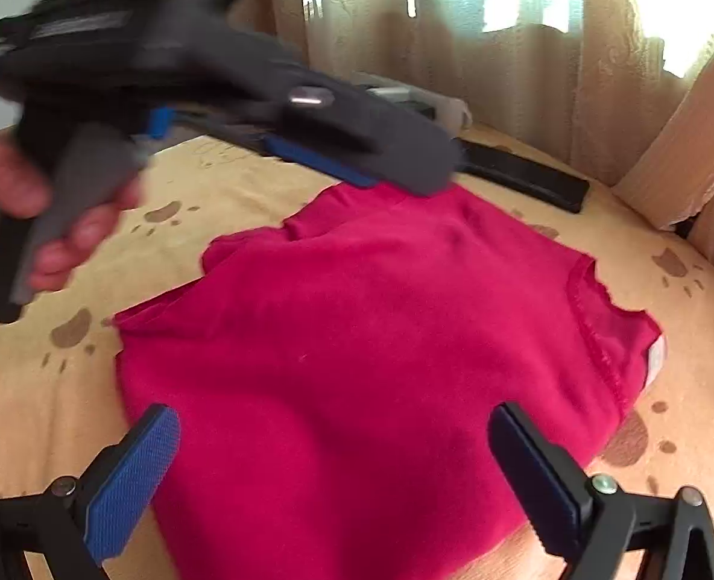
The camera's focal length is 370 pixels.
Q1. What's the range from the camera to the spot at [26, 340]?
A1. 18 centimeters

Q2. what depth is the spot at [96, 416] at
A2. 14 centimeters

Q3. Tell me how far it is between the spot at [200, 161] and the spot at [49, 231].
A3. 30 centimeters

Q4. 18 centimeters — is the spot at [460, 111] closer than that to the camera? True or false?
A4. false

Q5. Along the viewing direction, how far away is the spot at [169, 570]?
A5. 10 centimeters

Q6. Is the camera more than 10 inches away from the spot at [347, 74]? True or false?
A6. true

